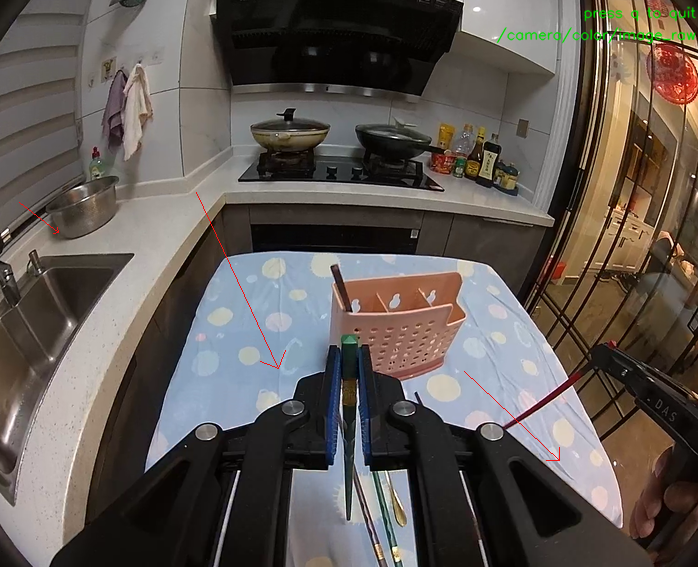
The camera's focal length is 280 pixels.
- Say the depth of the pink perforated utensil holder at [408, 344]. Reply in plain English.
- The pink perforated utensil holder at [408, 344] lies at roughly 35.5 centimeters from the camera.
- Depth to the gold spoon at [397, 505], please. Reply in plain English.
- Seen from the camera, the gold spoon at [397, 505] lies at a depth of 25.0 centimeters.
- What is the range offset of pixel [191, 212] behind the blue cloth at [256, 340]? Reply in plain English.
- The difference in camera distance, pixel [191, 212] minus the blue cloth at [256, 340], is 23.9 centimeters.
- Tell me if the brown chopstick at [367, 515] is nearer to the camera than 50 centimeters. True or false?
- True
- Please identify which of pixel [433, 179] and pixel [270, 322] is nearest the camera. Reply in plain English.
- Between pixel [433, 179] and pixel [270, 322], the one that comes first in depth is pixel [270, 322].
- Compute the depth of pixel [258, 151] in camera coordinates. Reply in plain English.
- The estimated depth of pixel [258, 151] from the camera is 126.4 centimeters.
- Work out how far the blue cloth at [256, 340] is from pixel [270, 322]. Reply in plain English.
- The segment joining the blue cloth at [256, 340] and pixel [270, 322] has a length of 4.4 centimeters.
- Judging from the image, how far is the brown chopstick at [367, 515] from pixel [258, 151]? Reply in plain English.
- A string stretched from the brown chopstick at [367, 515] to pixel [258, 151] would measure 146.3 centimeters.
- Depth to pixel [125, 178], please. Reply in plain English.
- Along the camera's viewing axis, pixel [125, 178] is 71.0 centimeters out.
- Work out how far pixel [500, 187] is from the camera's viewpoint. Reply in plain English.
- Pixel [500, 187] appears at a camera distance of 120.1 centimeters.
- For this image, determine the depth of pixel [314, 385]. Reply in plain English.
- The z-distance from the camera to pixel [314, 385] is 9.6 centimeters.
